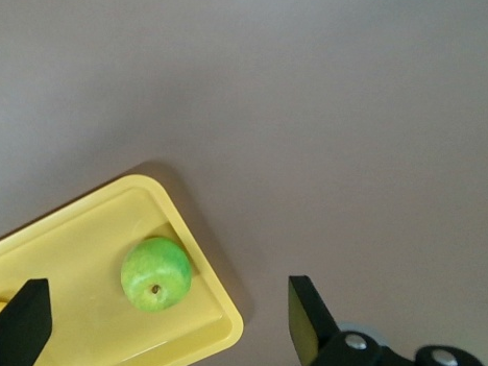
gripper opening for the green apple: 80 millimeters
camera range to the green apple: 446 millimeters
